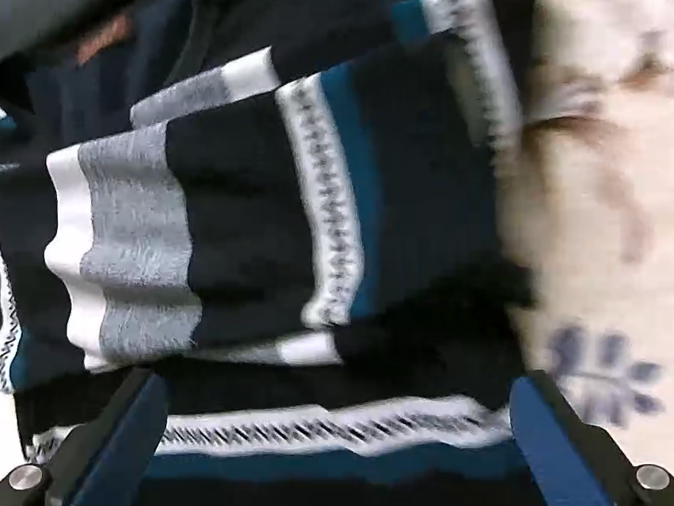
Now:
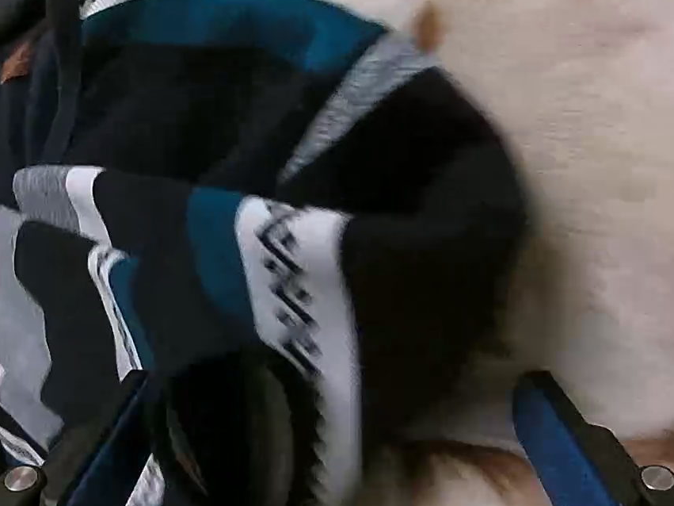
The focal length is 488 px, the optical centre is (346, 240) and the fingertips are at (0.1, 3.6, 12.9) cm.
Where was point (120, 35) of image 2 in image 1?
out of view
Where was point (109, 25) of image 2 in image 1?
out of view
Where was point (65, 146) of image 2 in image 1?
[199, 68]
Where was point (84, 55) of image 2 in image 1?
out of view
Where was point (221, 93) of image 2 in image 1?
out of view
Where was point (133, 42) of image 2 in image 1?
out of view
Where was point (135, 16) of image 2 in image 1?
out of view
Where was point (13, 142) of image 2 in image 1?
[105, 103]
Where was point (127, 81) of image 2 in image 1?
[271, 4]
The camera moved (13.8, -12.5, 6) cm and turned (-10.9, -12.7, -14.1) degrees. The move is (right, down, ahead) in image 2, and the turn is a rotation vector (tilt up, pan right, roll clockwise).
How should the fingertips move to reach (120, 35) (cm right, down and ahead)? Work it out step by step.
Same point in image 1: out of view, so can't triangulate
Depth ≈ 16.0 cm
Right of the camera ≈ -8.6 cm
Down from the camera ≈ -7.8 cm
From the fingertips = (right, down, depth) - fingertips = (-8.6, -7.8, 16.0) - (0.1, 3.6, 12.9) = (-8.7, -11.4, 3.1) cm
Between the fingers? no
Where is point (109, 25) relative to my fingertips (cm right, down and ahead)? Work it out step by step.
Same point in image 1: out of view, so can't triangulate
Depth ≈ 16.2 cm
Right of the camera ≈ -9.3 cm
Down from the camera ≈ -8.4 cm
From the fingertips = (right, down, depth) - fingertips = (-9.3, -8.4, 16.2) - (0.1, 3.6, 12.9) = (-9.4, -12.0, 3.3) cm
Between the fingers? no
